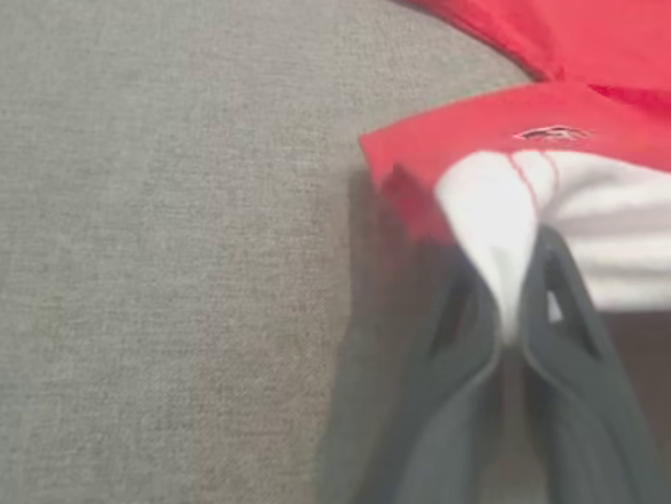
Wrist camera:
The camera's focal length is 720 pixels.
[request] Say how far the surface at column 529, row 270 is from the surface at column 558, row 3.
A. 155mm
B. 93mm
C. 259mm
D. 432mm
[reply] C
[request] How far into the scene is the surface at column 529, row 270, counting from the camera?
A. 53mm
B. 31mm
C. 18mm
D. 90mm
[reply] D
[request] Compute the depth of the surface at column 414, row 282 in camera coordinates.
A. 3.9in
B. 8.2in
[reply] B
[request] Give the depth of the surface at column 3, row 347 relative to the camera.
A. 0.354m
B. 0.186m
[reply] B
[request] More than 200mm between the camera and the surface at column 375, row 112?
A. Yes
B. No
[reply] A
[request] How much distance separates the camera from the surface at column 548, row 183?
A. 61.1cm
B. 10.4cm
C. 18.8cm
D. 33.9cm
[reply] B
